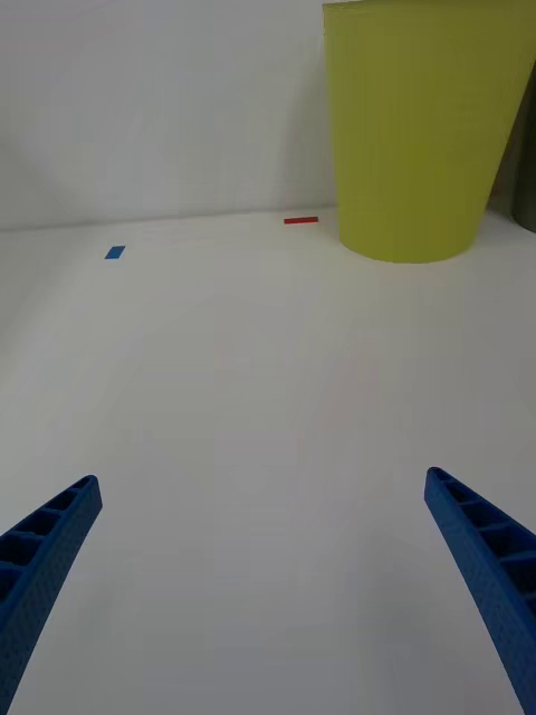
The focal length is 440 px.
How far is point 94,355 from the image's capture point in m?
0.377

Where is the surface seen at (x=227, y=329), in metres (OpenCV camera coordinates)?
(-0.035, -0.028, 0.394)

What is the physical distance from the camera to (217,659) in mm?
181

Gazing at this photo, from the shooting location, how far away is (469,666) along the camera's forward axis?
0.565ft

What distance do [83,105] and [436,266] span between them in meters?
0.466

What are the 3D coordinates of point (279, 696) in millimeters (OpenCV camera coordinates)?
(5, 131, 169)

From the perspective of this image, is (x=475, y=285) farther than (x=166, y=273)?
No

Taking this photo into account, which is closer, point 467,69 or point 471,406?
point 471,406

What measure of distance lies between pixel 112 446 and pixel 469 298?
0.333m

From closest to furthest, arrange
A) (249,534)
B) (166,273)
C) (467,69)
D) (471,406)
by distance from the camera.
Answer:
(249,534)
(471,406)
(467,69)
(166,273)

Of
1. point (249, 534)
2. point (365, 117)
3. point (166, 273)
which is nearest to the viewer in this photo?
point (249, 534)

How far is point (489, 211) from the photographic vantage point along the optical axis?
57.0cm

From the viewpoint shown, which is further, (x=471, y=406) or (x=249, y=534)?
(x=471, y=406)

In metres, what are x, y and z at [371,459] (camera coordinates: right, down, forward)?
(0.063, 0.060, 0.261)

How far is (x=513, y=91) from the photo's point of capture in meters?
0.374

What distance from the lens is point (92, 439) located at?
29.4cm

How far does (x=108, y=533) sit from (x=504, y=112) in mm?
453

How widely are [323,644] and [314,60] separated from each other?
56.9 cm

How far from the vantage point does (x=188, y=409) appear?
311mm

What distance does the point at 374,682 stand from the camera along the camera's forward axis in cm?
17.0

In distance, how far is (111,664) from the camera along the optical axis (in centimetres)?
18.2

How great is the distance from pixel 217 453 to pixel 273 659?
121 mm

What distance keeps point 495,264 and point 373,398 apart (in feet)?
0.840
